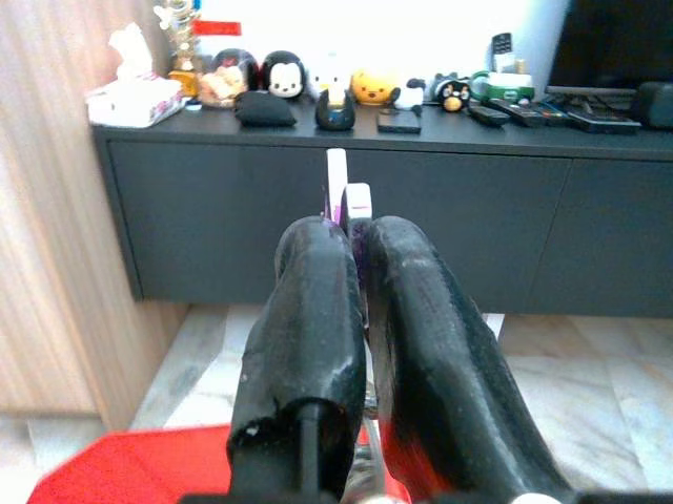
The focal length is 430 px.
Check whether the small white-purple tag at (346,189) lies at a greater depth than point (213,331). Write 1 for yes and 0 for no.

0

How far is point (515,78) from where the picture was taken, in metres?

0.928 metres

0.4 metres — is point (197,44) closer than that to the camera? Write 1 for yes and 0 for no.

0

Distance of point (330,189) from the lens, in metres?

0.107 metres

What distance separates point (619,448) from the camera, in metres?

0.804 metres

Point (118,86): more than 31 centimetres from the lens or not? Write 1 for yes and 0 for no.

1

